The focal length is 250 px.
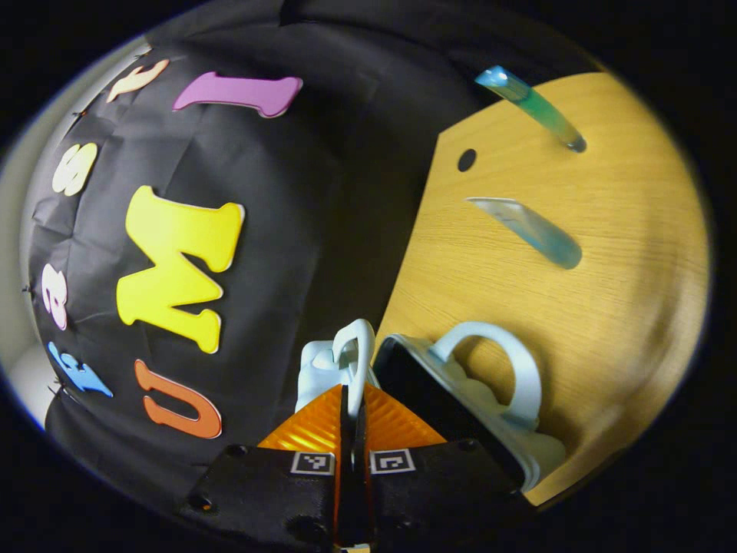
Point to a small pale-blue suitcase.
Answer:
[479, 399]

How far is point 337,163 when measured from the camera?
44.1 cm

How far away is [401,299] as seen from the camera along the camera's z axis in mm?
492

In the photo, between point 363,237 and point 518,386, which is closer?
point 518,386

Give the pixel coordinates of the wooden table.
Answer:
(617, 307)

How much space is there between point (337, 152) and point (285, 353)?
487mm

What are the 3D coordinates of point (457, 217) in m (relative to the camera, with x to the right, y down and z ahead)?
(0.154, -0.115, 0.395)

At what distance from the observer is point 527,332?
223mm

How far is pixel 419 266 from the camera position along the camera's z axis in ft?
1.529

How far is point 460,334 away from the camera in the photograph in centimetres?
25.0

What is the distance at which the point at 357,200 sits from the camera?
0.467 metres

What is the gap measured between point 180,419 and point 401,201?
2.933ft

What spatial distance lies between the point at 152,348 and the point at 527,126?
0.906m

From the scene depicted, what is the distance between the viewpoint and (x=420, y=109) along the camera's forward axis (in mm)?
450

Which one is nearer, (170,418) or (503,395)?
(503,395)

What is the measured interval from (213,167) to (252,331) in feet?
1.283

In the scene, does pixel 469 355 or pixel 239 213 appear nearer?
pixel 469 355

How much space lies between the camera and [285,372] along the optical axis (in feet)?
1.592

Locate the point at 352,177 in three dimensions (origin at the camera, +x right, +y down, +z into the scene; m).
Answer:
(-0.029, -0.226, 0.455)
